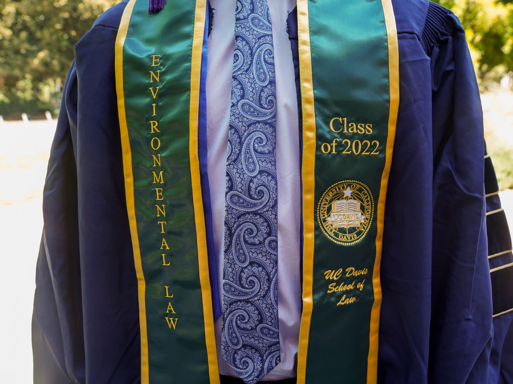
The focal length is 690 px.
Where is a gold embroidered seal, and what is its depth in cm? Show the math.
Pixel: (346, 212)
Endpoints: (338, 243), (354, 180)
Apparent span = sqrt((354 - 338)^2 + (243 - 180)^2) = 65 px
Actual span ≈ 8.5 cm
Distance = focal length * actual span / apparent span = 690 * 8.5 / 65 = 90.2 cm
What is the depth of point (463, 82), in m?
0.892
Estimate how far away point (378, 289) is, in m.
0.917
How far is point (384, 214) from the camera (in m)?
0.917
